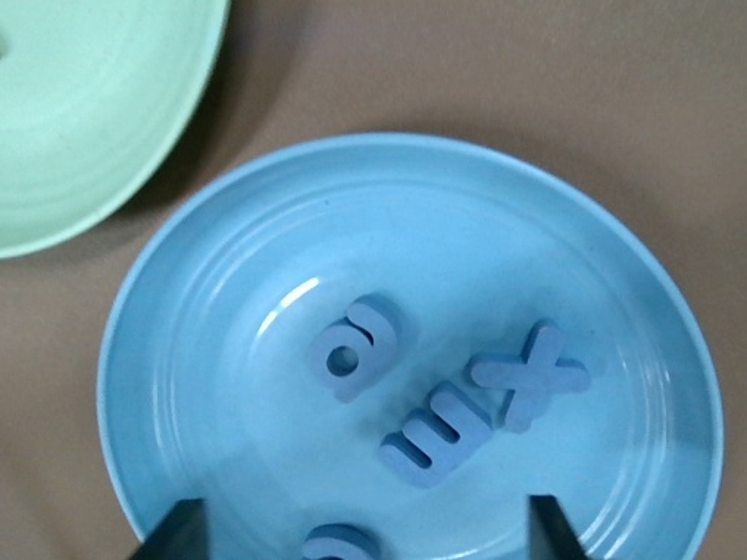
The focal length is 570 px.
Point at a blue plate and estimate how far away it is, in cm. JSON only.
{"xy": [640, 300], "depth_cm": 16.1}
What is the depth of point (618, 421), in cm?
17.8
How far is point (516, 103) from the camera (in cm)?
17.1
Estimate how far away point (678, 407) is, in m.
0.167
